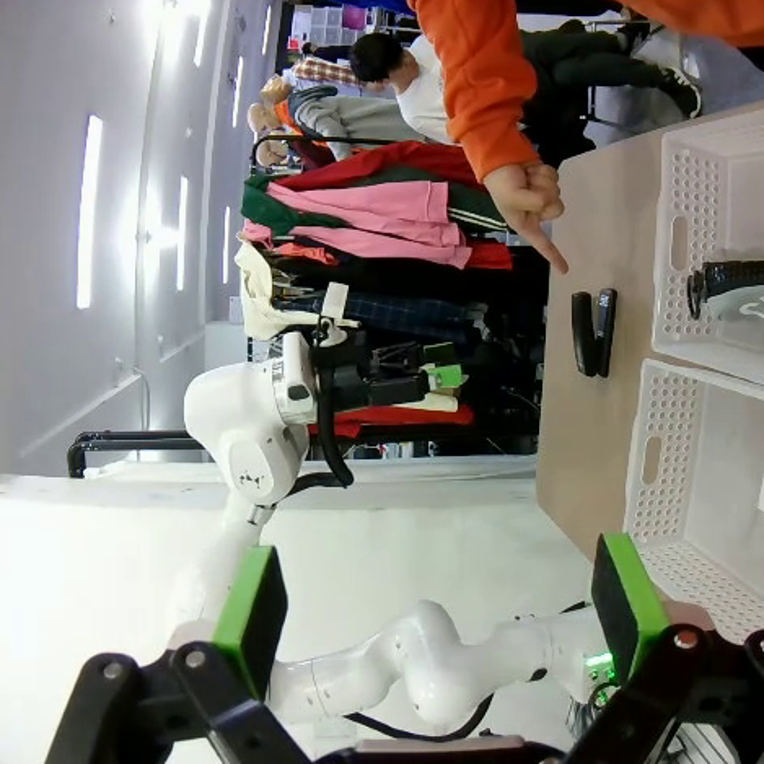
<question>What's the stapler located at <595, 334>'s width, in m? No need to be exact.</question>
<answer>Looks like 0.05 m.</answer>
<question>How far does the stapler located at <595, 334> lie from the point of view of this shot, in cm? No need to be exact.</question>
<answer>I'd say 78 cm.</answer>
